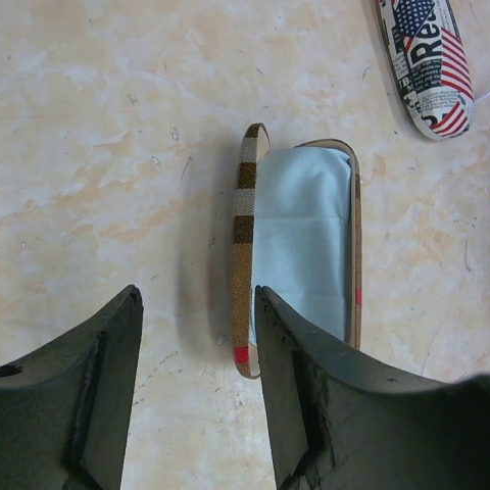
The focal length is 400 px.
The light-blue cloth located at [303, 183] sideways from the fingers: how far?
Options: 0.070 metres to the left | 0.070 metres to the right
0.070 metres to the right
